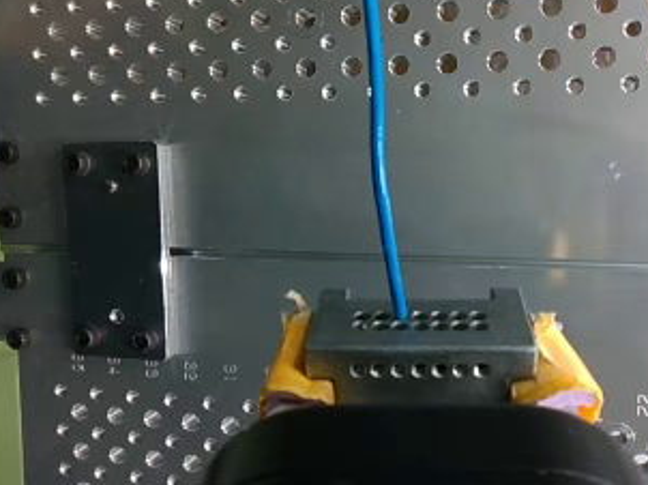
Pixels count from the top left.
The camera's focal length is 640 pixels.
Operator: How long is the black plate in millimeters? Reply in plain English.
Robot: The estimated length of the black plate is 98 mm.
